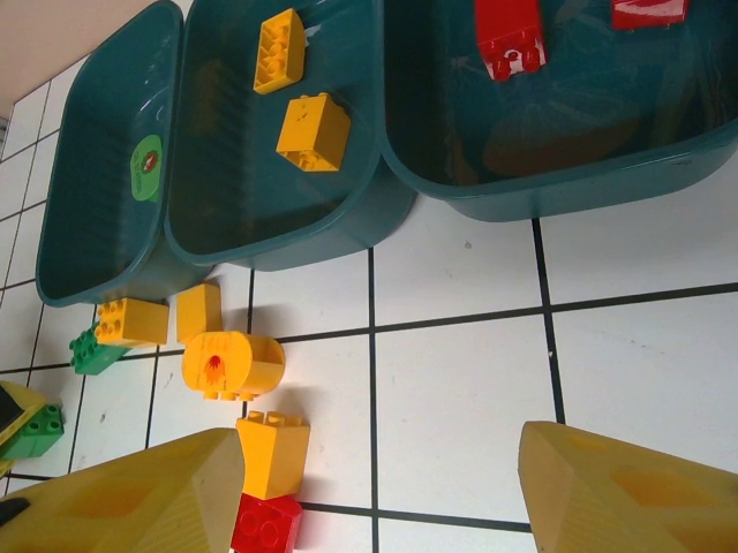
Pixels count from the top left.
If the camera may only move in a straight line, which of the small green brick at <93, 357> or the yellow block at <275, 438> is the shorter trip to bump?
the yellow block
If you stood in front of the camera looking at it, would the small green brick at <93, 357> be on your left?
no
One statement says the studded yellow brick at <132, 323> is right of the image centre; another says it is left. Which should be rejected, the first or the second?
the first
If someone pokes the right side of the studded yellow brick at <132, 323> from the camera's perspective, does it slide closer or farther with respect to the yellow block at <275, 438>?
farther
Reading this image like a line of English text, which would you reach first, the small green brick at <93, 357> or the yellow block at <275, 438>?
the small green brick
